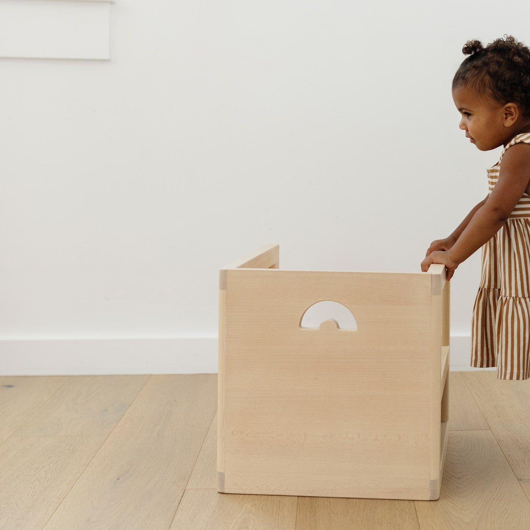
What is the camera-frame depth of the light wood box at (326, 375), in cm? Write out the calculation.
Edge pixels: (278, 246), (278, 495)
Real size parallel to the image plane ≈ 30.9 cm
Size in pixels = 495 - 246 = 249 px
Focal length ≈ 660 px
Depth = focal length * real size / size in pixels = 660 * 30.9 / 249 = 81.9 cm
